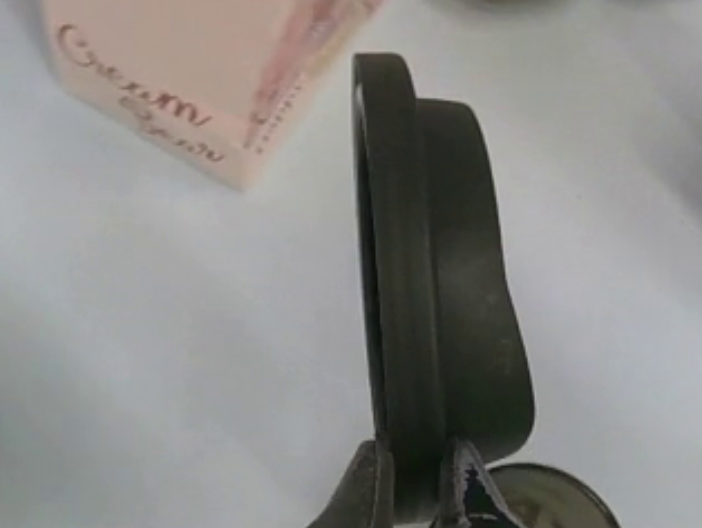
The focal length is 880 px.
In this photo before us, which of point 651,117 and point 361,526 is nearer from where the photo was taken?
point 361,526

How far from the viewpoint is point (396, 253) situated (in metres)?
0.140

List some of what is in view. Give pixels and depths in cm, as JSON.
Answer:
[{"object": "black lid", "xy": [432, 276], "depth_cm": 13.9}]

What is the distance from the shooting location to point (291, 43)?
0.382 m

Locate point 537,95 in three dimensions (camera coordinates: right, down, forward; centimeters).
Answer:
(11.3, -10.1, 53.1)

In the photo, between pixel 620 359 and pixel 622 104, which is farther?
pixel 622 104

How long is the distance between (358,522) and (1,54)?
0.442 m

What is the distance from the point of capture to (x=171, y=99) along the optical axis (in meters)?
0.419

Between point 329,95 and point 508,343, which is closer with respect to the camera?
point 508,343

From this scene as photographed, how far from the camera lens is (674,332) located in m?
0.488

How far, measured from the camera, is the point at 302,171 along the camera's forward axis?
48.5 centimetres

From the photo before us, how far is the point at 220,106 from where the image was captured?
0.404m

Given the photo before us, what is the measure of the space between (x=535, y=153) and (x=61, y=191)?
262 millimetres

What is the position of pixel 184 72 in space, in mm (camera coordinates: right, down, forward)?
(-71, -82, 394)

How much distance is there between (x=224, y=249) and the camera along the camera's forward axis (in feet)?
1.508

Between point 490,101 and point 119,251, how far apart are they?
229 mm

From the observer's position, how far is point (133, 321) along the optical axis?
17.22 inches

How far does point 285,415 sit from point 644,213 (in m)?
0.247
